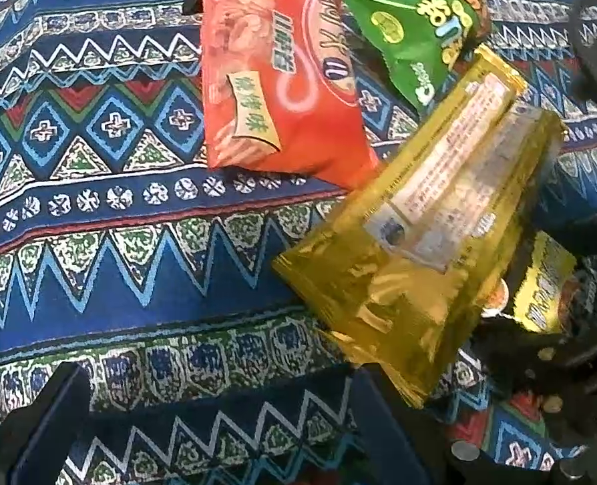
Locate any gold packets and estimate the distance from the camera (mm). Answer in JSON. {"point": [421, 235], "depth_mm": 148}
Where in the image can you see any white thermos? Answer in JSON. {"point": null}
What's the z-distance of the patterned blue tablecloth seen at (113,181) from the camera? In mm, please. Answer in JSON. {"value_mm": 172}
